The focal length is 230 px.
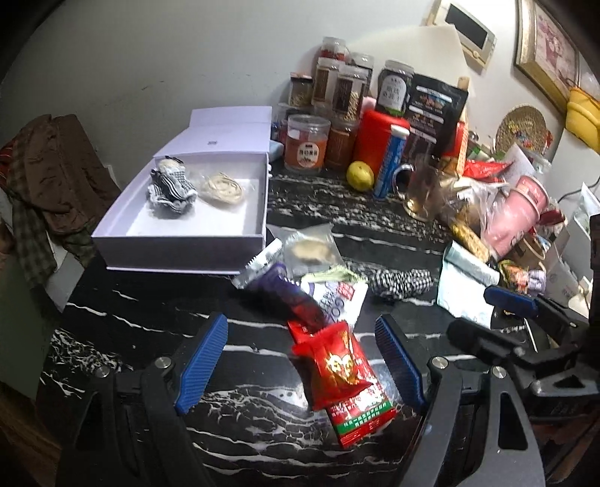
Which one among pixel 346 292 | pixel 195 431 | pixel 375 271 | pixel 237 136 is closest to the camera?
pixel 195 431

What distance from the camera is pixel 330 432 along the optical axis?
153mm

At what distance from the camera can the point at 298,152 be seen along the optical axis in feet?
1.362

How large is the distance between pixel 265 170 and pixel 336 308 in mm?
253

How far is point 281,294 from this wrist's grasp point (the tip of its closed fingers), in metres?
0.078

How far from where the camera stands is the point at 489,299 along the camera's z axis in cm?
15.3

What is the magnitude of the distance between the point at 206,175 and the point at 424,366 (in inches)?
16.86

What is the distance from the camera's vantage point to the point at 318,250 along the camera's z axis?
27.6 cm

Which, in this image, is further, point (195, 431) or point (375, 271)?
point (375, 271)

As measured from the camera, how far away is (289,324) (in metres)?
0.221

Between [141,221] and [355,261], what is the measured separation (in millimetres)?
327

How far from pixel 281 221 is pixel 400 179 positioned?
10.48 inches

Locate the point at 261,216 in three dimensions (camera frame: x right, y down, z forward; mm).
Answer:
(-48, -47, 290)

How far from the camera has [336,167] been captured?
0.478m

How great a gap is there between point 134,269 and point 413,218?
0.463 m

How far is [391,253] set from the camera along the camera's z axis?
0.319 meters

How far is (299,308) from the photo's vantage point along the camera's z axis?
0.695 ft

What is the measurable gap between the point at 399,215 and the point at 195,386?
1.354 ft

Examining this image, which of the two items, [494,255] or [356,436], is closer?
[356,436]

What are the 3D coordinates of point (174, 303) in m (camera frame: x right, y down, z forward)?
(-0.136, 0.054, 0.222)

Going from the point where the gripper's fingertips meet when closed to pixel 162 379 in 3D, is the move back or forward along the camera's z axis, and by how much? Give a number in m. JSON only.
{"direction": "back", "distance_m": 0.071}

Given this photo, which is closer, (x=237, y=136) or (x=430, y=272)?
(x=430, y=272)

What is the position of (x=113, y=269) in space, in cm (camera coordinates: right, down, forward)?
(-24.7, 2.1, 23.4)

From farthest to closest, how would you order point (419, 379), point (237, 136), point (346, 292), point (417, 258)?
point (237, 136) → point (417, 258) → point (346, 292) → point (419, 379)

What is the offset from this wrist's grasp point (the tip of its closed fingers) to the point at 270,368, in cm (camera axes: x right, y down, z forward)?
(-2.6, 7.0, 6.1)

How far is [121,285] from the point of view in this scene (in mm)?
222

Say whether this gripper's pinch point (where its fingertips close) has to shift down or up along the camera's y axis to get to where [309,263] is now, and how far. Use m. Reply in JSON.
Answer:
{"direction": "up", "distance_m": 0.023}
